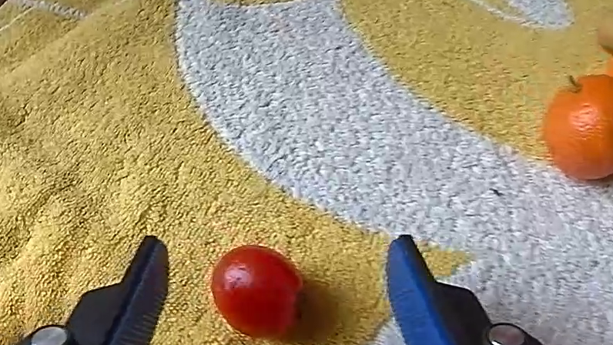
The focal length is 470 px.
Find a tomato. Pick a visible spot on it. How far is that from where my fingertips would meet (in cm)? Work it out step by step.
Where the fingertips would meet: at (276, 258), depth ≈ 12.9 cm
Tomato: at (256, 289), depth ≈ 12.9 cm
Forward = object depth - fingertip depth = 12.9 - 12.9 = 0.0 cm
Right of the fingertips ≈ -0.6 cm
Down from the fingertips ≈ 0.9 cm
Straight-line distance = √(forward² + right² + down²) = √(0.0² + (-0.6)² + 0.9²) = 1.1 cm
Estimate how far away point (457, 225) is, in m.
0.153
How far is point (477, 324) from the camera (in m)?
0.082
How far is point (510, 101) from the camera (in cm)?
18.4
